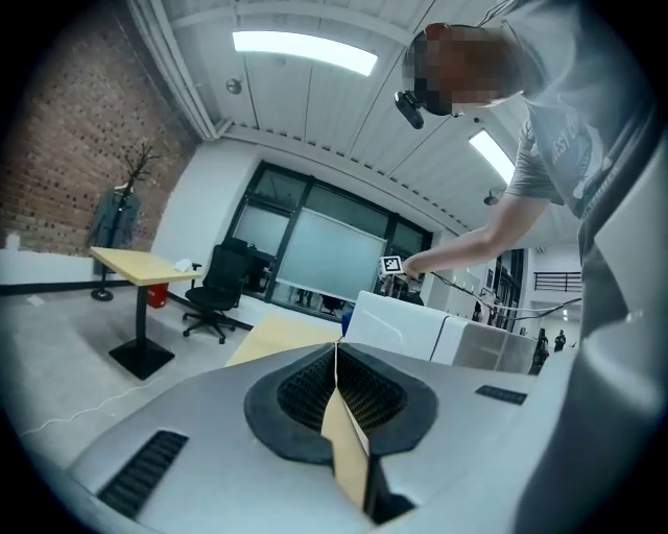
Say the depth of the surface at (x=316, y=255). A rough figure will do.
Depth: 8 feet.
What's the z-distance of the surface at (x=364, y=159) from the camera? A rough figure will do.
The surface at (x=364, y=159) sits about 7 feet away.
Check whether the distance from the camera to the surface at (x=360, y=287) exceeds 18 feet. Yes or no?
no
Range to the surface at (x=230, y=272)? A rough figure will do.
About 6 feet.
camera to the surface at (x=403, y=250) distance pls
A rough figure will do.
10 feet from the camera.
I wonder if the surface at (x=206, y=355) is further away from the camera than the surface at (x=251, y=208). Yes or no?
no
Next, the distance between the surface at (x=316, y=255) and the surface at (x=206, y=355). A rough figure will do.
Roughly 7 feet.
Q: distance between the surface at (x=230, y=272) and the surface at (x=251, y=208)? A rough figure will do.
About 4 feet, straight-line.
